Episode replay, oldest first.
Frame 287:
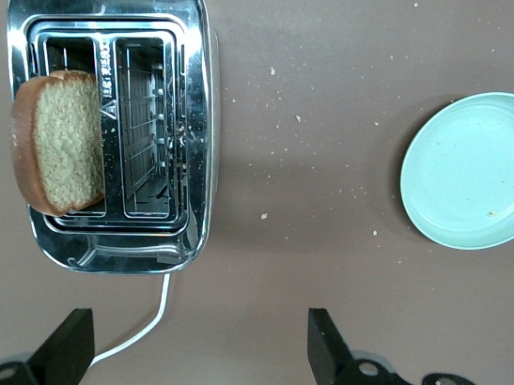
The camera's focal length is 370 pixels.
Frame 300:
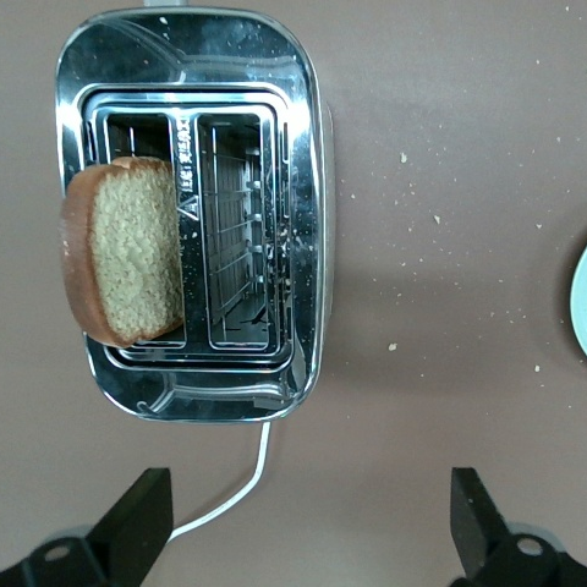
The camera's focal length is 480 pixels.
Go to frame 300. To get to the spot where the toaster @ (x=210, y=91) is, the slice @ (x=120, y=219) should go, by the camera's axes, 0.05 m right, 0.07 m up and 0.01 m forward.
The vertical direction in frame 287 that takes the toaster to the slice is down.
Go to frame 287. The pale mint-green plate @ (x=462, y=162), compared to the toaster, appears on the right side in the image.
